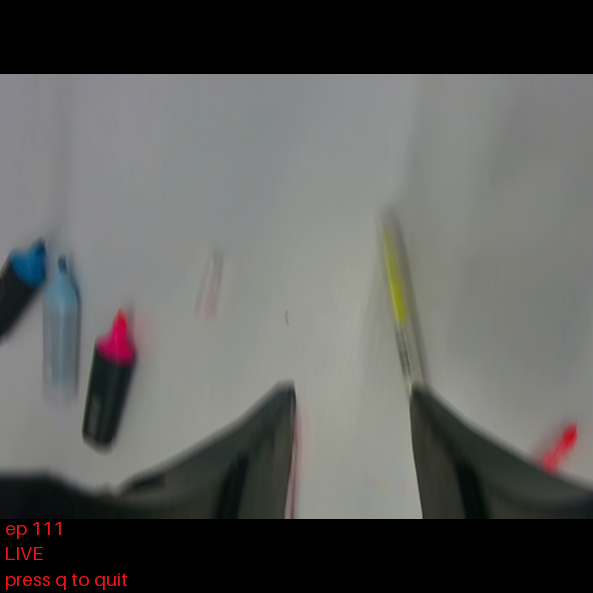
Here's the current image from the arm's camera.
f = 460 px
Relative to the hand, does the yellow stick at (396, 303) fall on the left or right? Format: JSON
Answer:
{"estimate": "right"}
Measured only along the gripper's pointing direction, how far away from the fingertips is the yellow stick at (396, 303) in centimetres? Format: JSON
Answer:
{"estimate_cm": 7.3}
